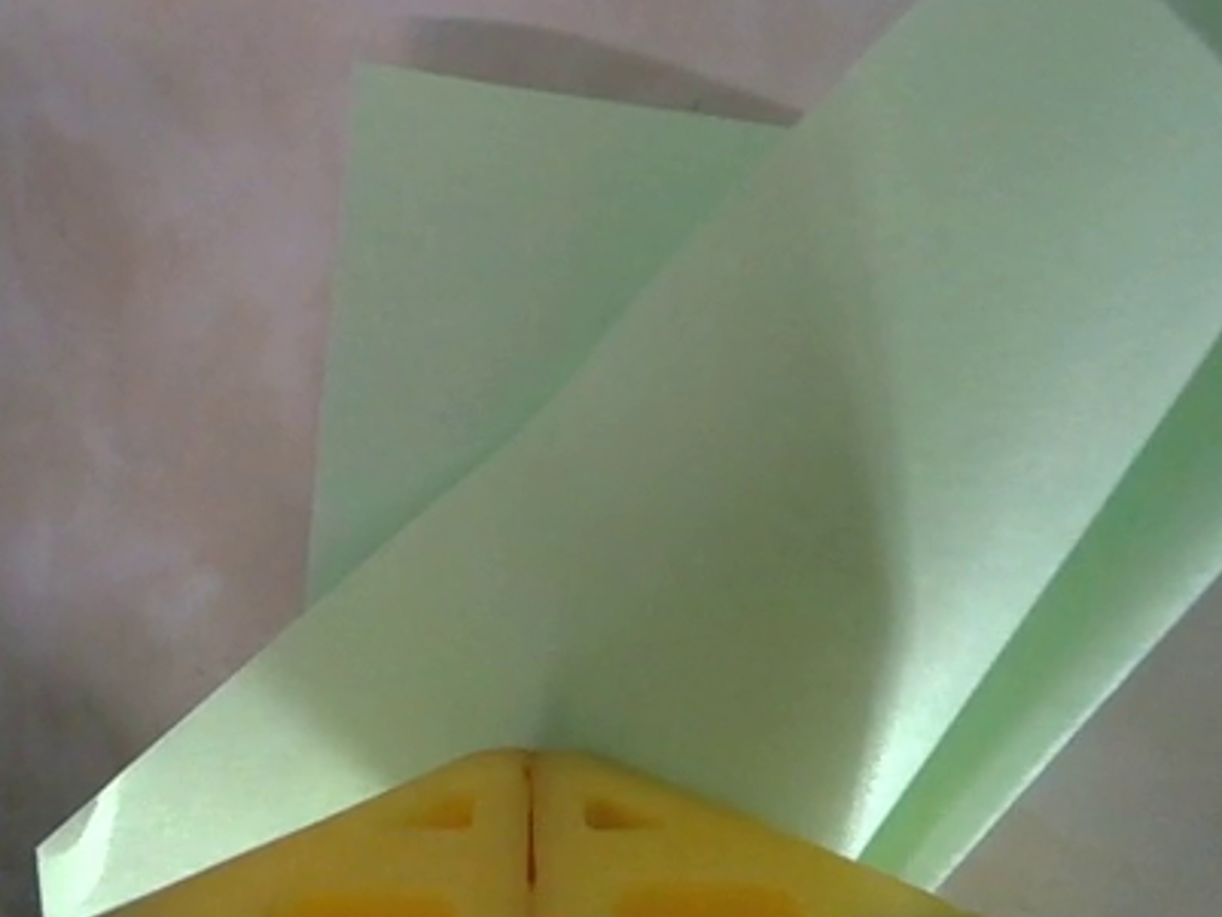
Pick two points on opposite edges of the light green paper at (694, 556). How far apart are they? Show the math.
True span ≈ 3.4 cm
Opposite edges: (550, 406), (908, 779)
Span in pixels = sqrt((908 - 550)^2 + (779 - 406)^2) = 517 px
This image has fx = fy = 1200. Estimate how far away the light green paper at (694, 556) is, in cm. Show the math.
Distance = focal length * true span / span in pixels = 1200 * 3.4 / 517 = 7.9 cm
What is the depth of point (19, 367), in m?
0.14
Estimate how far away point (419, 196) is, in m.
0.10
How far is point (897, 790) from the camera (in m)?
0.07
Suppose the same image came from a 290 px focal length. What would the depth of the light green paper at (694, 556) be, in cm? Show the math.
Distance = focal length * true span / span in pixels = 290 * 3.4 / 517 = 1.9 cm
